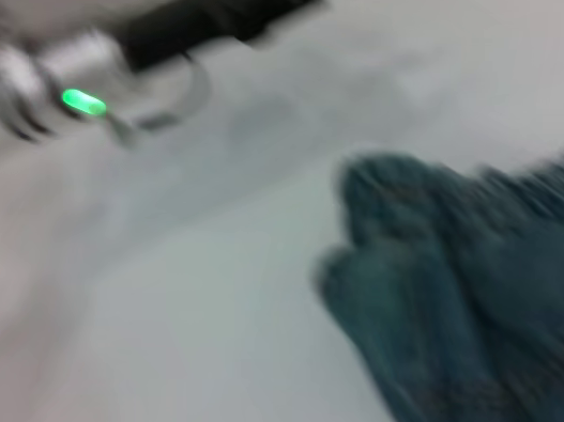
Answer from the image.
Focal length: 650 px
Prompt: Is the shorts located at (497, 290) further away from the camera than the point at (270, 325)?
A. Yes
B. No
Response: B

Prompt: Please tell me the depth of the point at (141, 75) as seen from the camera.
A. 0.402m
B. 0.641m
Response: A

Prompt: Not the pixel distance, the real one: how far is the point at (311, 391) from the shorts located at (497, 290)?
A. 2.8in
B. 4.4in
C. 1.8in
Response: B

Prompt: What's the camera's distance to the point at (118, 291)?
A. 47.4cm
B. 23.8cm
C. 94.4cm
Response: A

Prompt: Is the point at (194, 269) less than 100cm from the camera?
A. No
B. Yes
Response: B

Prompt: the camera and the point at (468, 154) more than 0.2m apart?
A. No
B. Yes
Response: B

